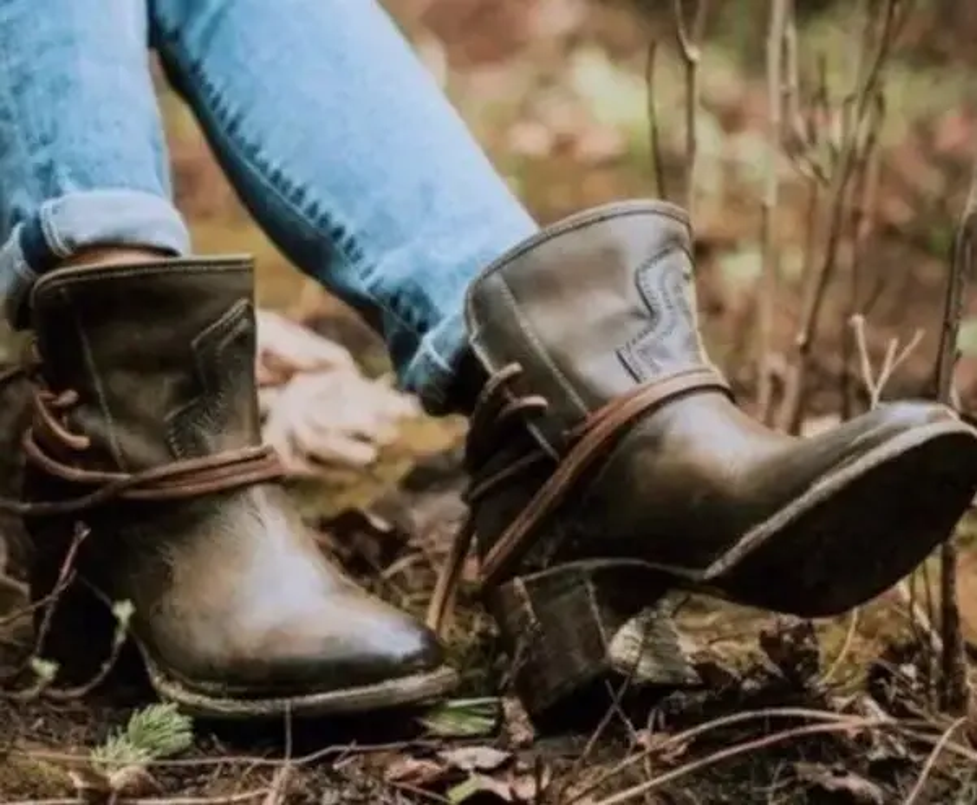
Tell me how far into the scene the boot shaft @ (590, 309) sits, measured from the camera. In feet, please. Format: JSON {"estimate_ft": 5.3}
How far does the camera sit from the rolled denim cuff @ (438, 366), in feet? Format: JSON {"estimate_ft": 5.5}
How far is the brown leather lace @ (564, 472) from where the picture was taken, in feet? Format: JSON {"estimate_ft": 5.2}
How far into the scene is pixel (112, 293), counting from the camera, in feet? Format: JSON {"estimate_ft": 5.3}
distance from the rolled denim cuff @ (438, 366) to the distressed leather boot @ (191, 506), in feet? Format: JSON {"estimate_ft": 0.5}
